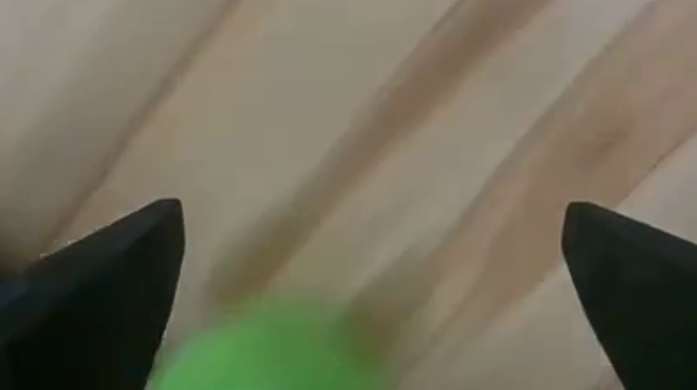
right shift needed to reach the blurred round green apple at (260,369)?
No
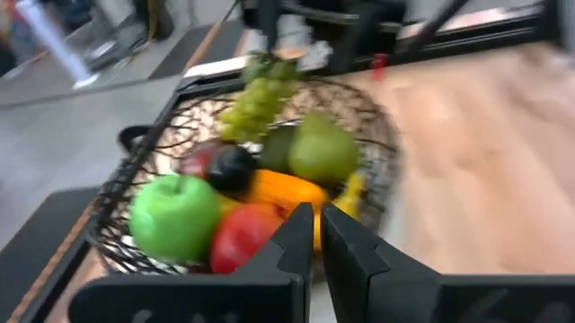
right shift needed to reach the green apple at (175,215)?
No
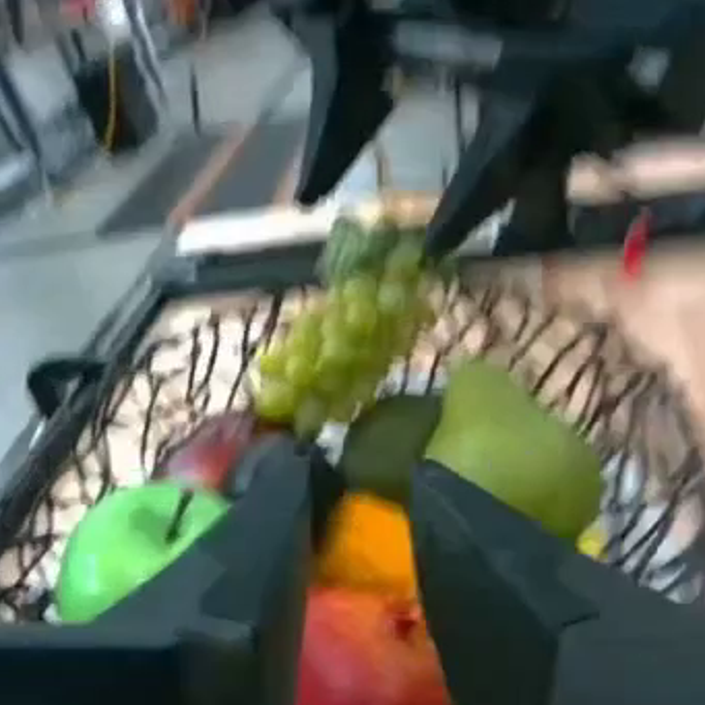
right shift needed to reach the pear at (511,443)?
Yes
